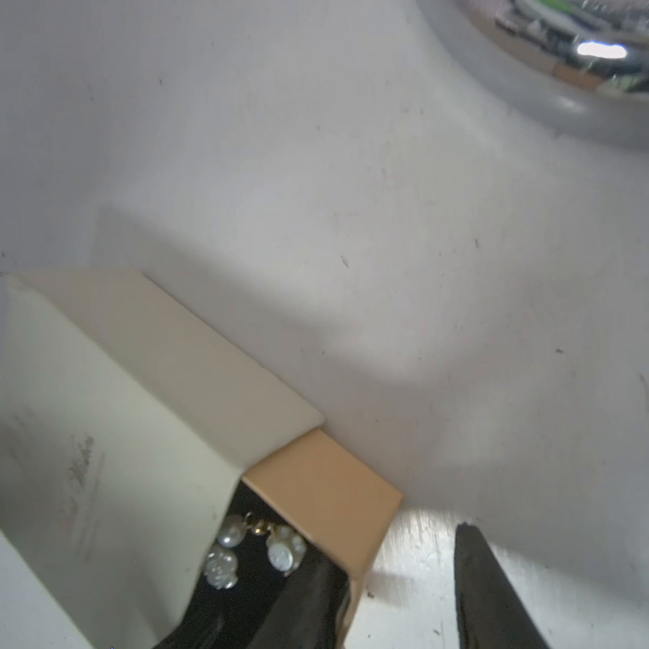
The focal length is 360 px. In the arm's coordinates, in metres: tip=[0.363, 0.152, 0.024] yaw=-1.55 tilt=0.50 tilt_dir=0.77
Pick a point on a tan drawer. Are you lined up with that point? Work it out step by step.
Tan drawer: at (325, 489)
Where the gripper would land: (379, 542)
Error right in the image ≈ -0.014 m
Error up in the image ≈ 0.013 m
Image right, in the arm's axes = (cos(yaw), sin(yaw)) = (cos(-1.55), sin(-1.55)) = (0.021, -1.000)
Image up, in the arm's axes = (-sin(yaw), cos(yaw)) = (1.000, 0.021)
Move = error right × image right + error up × image up = -0.014 × (0.021, -1.000) + 0.013 × (1.000, 0.021) = (0.013, 0.014) m
Target = tip + move = (0.363, 0.152) + (0.013, 0.014) = (0.376, 0.166) m
Length of the move = √(0.013² + 0.014²) = 0.019 m
Lined up (within 0.02 m)? 0.019 < 0.02, so yes
